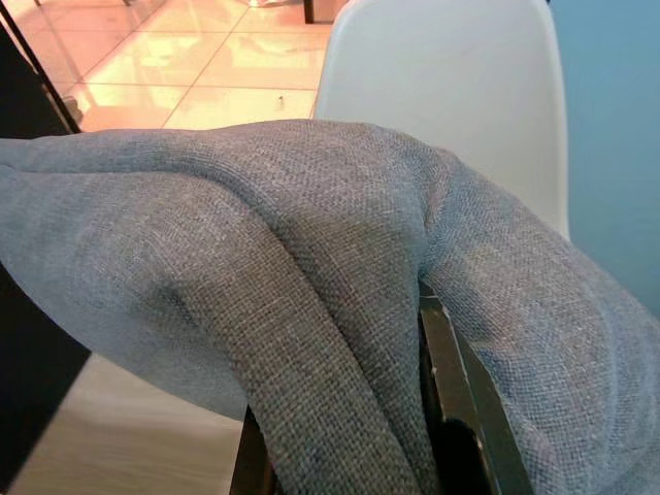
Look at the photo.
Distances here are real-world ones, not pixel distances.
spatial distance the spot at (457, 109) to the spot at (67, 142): 36.1 cm
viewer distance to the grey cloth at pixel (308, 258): 7.3 cm
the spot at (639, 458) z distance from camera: 10.2 cm
